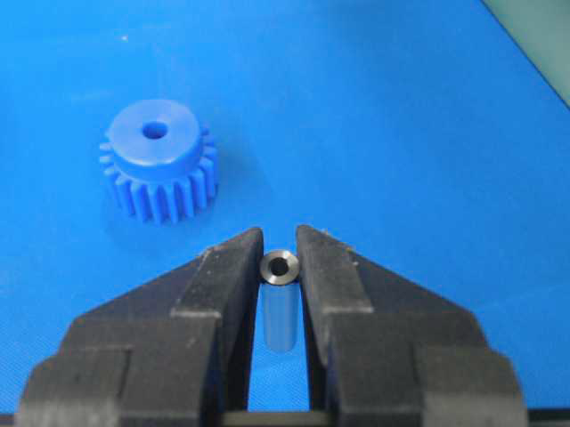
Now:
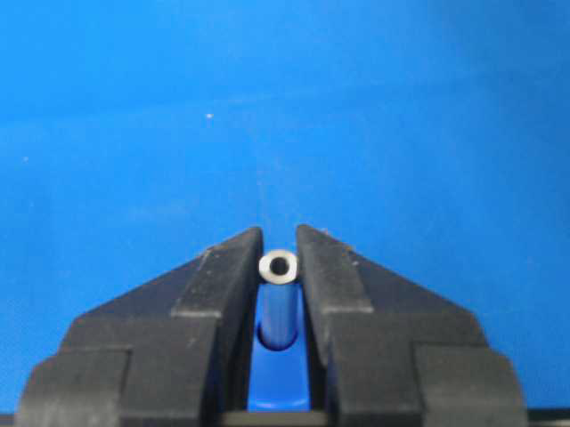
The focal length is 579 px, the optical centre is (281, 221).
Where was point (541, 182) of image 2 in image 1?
[352, 79]
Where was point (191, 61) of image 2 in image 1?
[117, 13]
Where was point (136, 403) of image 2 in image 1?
on the gripper
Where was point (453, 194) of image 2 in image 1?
[291, 87]
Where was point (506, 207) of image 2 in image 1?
[325, 93]
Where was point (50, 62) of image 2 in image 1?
[14, 16]
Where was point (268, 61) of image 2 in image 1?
[171, 12]
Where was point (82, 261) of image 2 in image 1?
[39, 129]
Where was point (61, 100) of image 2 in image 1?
[23, 39]
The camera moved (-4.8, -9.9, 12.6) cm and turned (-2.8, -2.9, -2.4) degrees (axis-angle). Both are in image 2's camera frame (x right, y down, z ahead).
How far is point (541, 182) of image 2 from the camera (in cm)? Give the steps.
Match in image 1: (352, 79)
Lens distortion: small
With the camera's turn undone = (352, 79) rotated by (2.8, 2.9, 2.4) degrees = (390, 51)
Parallax in x = 390 - 541 = -151 px
Pixels from centre = 390 - 281 = 109 px
Depth = (focal length · move right - pixels from centre · move ahead) / parallax = (579 · (-4.8) - 109 · 12.6) / (-151) = (-2779.2 - 1373.4) / (-151) = -4152.6 / (-151) = 27.5 cm
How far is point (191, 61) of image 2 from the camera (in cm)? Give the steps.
Match in image 1: (117, 13)
Lens distortion: small
With the camera's turn undone = (117, 13) rotated by (2.8, 2.9, 2.4) degrees = (155, -23)
Parallax in y = -23 - 61 = -84 px
Pixels from centre = -23 - 221 = -244 px
Depth = (focal length · move down - pixels from centre · move ahead) / parallax = (579 · (-9.9) - (-244) · 12.6) / (-84) = (-5732.1 - (-3074.4)) / (-84) = -2657.7 / (-84) = 31.6 cm
